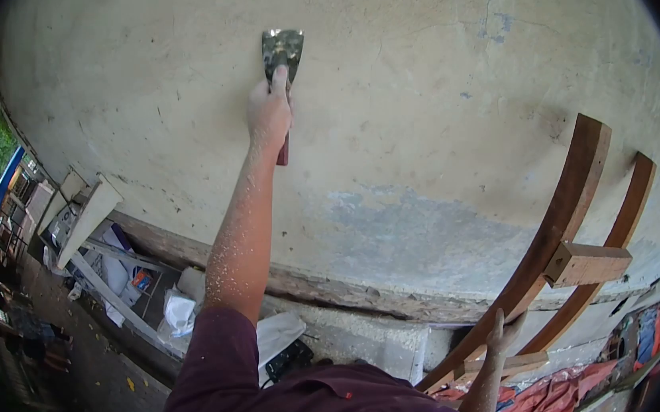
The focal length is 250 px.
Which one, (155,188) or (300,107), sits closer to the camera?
(300,107)

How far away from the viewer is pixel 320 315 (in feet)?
4.50

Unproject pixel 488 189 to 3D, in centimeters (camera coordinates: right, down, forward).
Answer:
(32.3, -3.3, 42.4)

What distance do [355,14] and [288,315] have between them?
1385mm

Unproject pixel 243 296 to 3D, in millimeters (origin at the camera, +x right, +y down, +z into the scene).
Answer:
(-110, 117, 287)

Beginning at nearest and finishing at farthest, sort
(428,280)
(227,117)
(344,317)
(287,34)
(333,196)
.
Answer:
(287,34) → (227,117) → (333,196) → (428,280) → (344,317)

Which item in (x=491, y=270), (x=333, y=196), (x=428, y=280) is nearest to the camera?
(x=333, y=196)

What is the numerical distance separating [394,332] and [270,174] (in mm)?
1324

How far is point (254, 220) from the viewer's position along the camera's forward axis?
29.4cm

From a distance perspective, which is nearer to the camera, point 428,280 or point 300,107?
point 300,107

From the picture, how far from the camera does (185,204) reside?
0.82 m

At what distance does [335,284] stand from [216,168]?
2.614ft

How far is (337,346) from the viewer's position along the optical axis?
126.7 centimetres

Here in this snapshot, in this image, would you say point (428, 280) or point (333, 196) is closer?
point (333, 196)

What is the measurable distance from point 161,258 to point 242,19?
8.903 feet

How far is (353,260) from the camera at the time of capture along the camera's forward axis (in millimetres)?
885

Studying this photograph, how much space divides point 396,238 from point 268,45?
1.902ft

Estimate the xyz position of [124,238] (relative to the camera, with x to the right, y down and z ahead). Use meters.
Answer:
(-2.004, 0.334, 1.748)

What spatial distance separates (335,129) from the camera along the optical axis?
403 mm

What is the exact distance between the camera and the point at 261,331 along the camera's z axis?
1.26m

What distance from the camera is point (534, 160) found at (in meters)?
0.33

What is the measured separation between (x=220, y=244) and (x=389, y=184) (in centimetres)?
34.6

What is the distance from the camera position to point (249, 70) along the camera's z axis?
32.7cm
